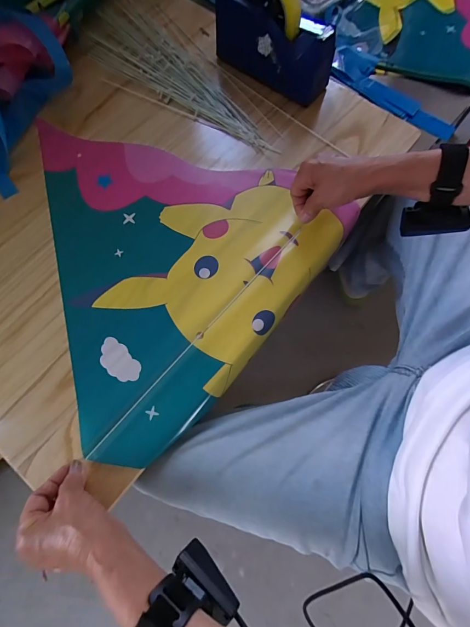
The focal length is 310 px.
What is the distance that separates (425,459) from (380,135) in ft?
1.58

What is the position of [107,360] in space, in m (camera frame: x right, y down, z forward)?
(-0.174, 0.064, 0.426)

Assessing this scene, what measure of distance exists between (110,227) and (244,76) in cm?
36.1

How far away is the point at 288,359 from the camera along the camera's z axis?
0.99m

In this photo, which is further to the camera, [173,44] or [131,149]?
[173,44]

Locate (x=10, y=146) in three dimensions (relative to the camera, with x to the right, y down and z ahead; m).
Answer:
(-0.366, -0.272, 0.510)

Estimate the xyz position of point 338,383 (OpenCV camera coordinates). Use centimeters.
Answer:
(17.9, 12.2, 54.4)

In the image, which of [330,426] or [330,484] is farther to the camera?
[330,426]

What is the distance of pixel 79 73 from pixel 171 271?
1.339 feet

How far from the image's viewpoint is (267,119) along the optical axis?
1.748ft

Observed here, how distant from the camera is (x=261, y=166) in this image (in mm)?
509

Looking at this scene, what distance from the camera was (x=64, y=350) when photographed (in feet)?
1.41

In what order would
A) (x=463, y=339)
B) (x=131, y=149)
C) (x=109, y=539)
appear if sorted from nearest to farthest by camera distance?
(x=109, y=539), (x=463, y=339), (x=131, y=149)

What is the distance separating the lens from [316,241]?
458 mm

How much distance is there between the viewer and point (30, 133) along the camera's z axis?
52.7 cm

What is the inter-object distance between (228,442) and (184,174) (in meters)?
0.41

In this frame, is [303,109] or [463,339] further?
[303,109]

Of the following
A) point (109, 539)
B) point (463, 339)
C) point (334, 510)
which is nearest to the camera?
point (109, 539)

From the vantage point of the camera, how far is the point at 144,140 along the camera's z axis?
552 mm

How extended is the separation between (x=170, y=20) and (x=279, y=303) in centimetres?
60.5

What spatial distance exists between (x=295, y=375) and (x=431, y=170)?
751 millimetres

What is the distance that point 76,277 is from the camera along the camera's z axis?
46.0 centimetres

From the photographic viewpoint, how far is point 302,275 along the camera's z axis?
0.45 m
